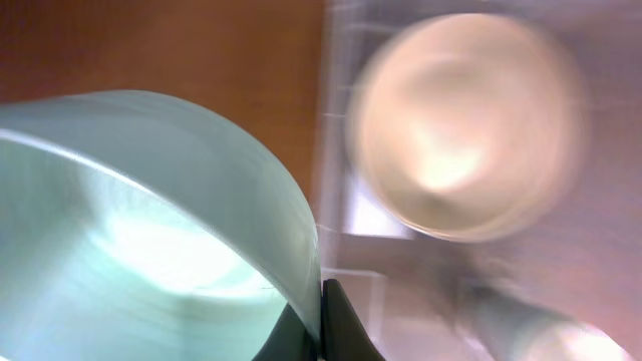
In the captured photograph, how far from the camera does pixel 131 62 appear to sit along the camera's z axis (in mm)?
366

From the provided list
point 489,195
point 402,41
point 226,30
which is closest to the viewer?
point 402,41

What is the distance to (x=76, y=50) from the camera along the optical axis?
14.25 inches

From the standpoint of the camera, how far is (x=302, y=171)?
1.230ft

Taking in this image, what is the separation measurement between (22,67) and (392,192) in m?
0.430

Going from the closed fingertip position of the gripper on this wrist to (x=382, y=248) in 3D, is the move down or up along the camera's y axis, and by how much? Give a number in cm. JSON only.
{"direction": "down", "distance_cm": 4.3}

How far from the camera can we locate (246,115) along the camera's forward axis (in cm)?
37.2

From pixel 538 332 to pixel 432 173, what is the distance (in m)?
0.180

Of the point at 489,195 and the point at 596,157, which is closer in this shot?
the point at 489,195

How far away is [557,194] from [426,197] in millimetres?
172

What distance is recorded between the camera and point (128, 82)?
36.5 centimetres

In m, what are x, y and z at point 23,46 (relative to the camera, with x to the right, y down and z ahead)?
(-0.330, -0.150, 0.358)

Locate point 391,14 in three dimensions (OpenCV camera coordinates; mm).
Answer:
(84, -200, 388)

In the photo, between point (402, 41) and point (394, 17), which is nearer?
point (402, 41)

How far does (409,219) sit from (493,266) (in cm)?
14.5

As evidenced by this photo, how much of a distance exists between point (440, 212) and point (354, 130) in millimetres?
131

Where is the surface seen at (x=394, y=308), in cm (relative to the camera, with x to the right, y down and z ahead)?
(8.5, 14.7, 37.6)

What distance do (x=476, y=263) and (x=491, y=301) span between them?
0.044m

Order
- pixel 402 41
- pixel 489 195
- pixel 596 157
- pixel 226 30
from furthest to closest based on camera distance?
pixel 596 157 > pixel 226 30 > pixel 489 195 > pixel 402 41

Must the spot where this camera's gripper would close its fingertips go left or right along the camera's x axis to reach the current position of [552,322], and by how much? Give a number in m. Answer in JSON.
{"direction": "right", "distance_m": 0.197}

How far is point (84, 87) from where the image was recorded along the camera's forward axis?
14.22 inches

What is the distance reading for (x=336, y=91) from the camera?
0.381m

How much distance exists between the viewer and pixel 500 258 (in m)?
0.386

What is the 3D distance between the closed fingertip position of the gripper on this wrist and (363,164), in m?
0.270

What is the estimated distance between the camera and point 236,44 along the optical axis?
375 mm

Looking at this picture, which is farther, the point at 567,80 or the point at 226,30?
the point at 567,80

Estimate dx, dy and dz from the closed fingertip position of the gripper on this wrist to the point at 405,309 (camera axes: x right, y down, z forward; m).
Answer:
(0.099, 0.115, 0.281)
